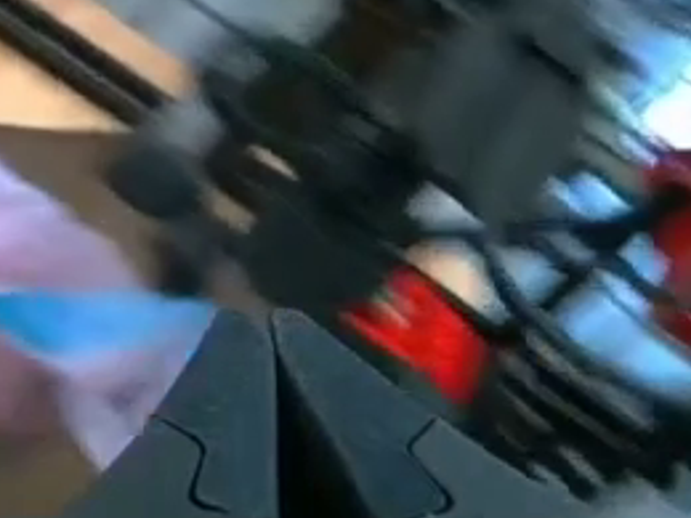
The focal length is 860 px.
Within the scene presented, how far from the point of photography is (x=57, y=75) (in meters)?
0.858

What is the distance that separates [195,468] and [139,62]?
3.097 ft

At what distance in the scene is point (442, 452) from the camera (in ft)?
0.233

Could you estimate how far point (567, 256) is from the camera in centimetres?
91.7

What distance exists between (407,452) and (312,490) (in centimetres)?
1.3

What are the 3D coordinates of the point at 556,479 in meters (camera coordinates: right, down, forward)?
(0.226, 0.242, 1.026)

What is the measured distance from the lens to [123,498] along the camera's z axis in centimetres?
6.1

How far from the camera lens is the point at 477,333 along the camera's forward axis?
2.975 ft

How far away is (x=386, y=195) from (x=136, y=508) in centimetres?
31.4

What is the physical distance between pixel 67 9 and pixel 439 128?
0.723m

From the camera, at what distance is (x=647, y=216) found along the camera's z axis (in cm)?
86.0

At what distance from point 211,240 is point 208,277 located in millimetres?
16

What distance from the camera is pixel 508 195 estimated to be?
32.4 cm

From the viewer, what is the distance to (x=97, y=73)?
880 millimetres

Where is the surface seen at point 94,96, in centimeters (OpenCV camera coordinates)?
(-26.5, -17.1, 87.4)

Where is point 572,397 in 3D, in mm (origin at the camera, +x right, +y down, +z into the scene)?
(246, 152, 1029)

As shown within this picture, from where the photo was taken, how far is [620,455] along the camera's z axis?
102.8 cm
